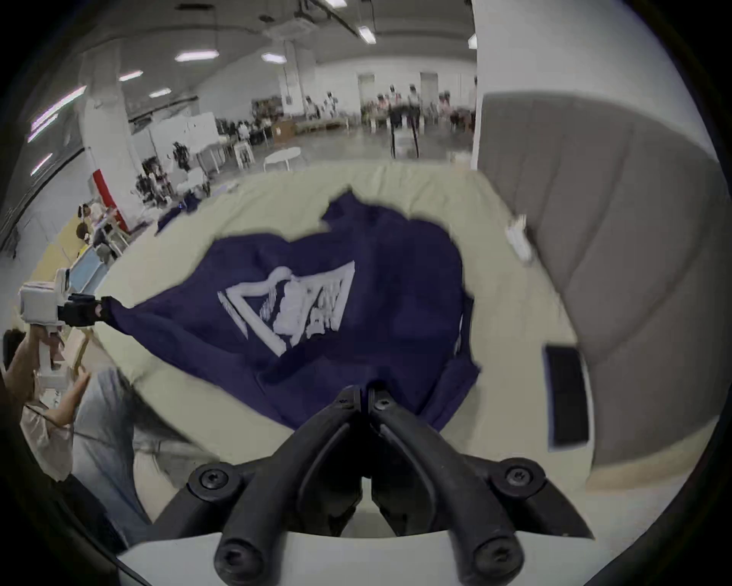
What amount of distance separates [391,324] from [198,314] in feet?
1.183

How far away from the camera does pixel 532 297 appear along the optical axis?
300 millimetres

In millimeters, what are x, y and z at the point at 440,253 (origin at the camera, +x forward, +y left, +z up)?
(359, -129, 70)

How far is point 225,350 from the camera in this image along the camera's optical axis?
285 millimetres

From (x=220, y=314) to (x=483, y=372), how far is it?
42.7cm

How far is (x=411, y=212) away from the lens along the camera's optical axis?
1.603 feet

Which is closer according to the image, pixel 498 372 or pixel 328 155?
pixel 498 372

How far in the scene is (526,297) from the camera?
0.302 metres

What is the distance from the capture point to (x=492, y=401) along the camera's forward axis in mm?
212

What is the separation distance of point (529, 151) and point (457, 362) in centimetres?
48.1

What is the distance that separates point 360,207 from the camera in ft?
1.546

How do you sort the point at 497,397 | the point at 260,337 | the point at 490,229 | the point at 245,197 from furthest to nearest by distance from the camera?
the point at 245,197 → the point at 490,229 → the point at 260,337 → the point at 497,397

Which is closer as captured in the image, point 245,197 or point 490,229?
point 490,229

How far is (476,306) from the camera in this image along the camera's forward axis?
0.997 ft

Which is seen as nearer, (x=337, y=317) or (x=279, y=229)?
(x=337, y=317)

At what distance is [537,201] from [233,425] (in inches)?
26.34

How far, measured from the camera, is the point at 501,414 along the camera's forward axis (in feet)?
0.657

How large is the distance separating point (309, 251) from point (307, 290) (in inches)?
3.98

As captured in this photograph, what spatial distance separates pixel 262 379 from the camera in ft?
0.790

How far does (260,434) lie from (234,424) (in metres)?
0.044

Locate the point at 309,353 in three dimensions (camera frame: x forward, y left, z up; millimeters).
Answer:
(271, 75, -79)

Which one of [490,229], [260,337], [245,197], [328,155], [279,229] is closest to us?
[260,337]

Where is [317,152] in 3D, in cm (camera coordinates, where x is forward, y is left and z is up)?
(306.1, 81.5, 234.4)
